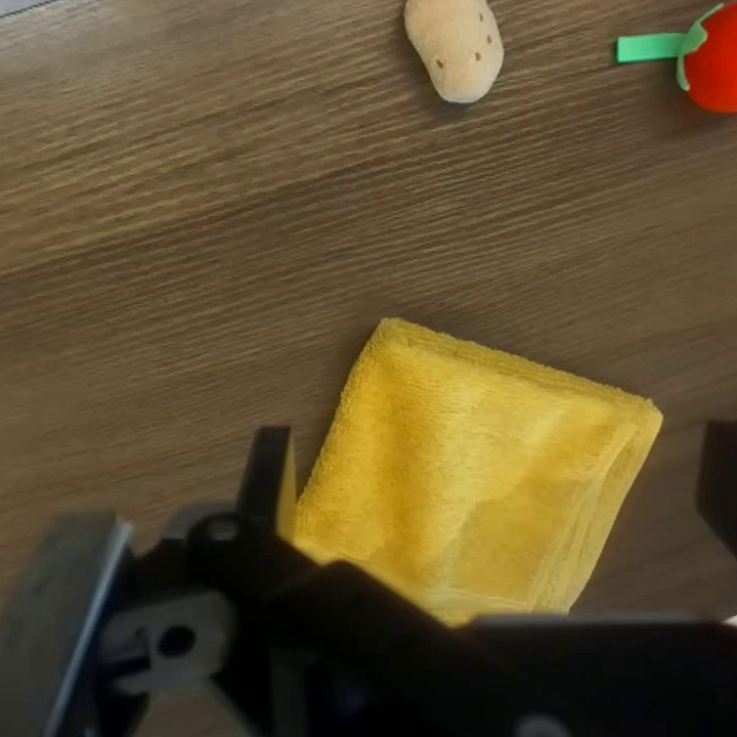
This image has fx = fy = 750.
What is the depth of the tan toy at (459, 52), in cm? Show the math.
Actual size ~ 3.9 cm
Endpoints: (416, 52), (504, 52)
Size in pixels = 504 - 416 = 88 px
Distance from the camera = focal length * actual size / size in pixels = 750 * 3.9 / 88 = 33.2 cm
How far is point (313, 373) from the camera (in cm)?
39.9
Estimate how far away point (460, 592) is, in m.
0.43
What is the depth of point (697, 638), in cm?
9.1
